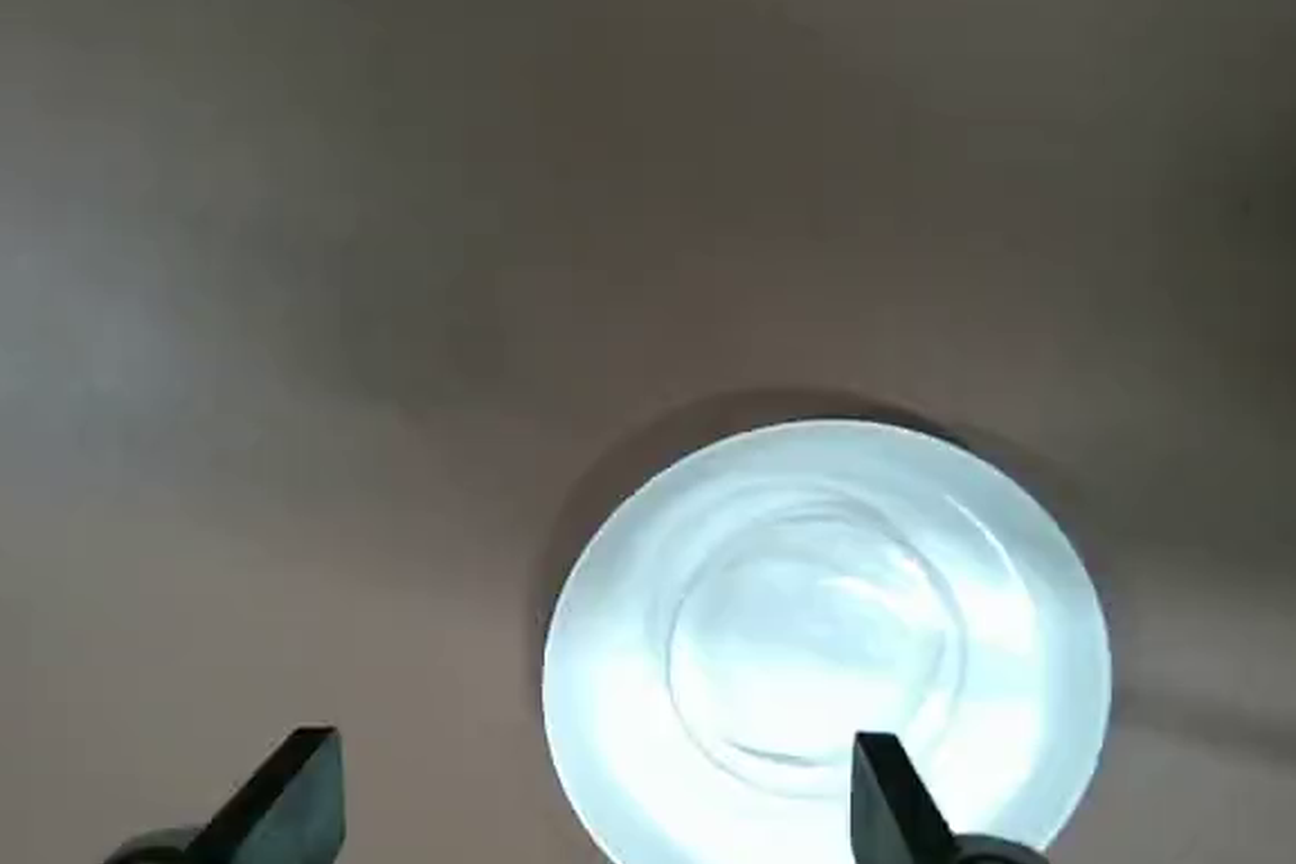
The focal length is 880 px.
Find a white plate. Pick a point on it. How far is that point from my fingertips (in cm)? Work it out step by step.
Where the fingertips would meet: pixel (601, 745), depth: about 15.6 cm
White plate: pixel (815, 583), depth: about 29.9 cm
Ahead = object depth - fingertip depth = 29.9 - 15.6 = 14.3 cm
Right of the fingertips: about 6.6 cm
Down from the fingertips: about -0.9 cm
Straight-line distance = sqrt(ahead^2 + right^2 + down^2) = sqrt(14.3^2 + 6.6^2 + (-0.9)^2) = 15.8 cm
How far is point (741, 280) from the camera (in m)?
0.288
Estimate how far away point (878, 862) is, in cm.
12.0
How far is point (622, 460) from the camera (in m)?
0.300
